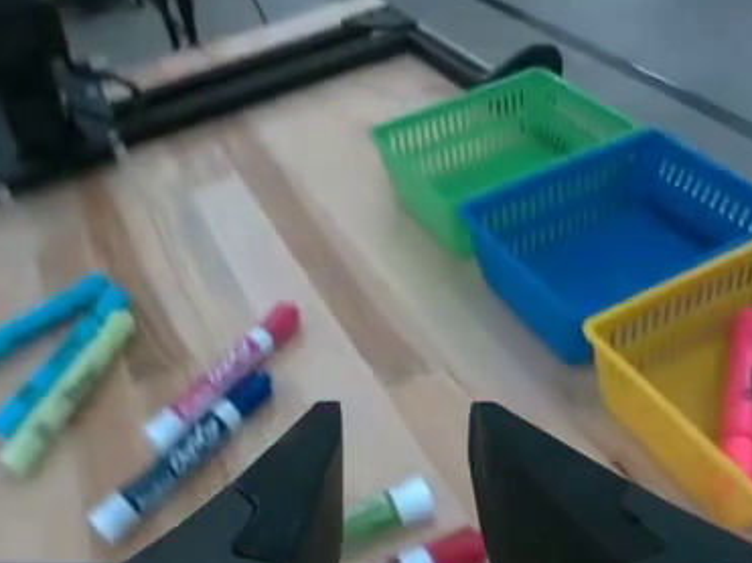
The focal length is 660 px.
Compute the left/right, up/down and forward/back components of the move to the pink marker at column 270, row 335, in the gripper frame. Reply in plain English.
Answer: The fingertips will meet the pink marker at column 270, row 335 after a gripper-frame move of 6 cm to the left, 10 cm down and 28 cm forward.
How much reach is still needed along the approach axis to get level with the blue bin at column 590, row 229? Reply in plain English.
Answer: The approach depth from the fingertips to the blue bin is about 34 cm.
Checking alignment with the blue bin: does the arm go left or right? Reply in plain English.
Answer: Measured against the claw, the blue bin lies right.
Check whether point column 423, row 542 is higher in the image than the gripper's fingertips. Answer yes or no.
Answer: No.
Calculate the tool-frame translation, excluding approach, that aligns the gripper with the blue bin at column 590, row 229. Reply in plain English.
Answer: To center the blue bin at column 590, row 229 on the tool axis, the gripper moves 16 cm to the right and 5 cm down.
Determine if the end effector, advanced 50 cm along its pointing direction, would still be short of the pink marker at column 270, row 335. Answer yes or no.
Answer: No.
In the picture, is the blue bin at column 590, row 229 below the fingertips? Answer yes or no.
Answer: No.
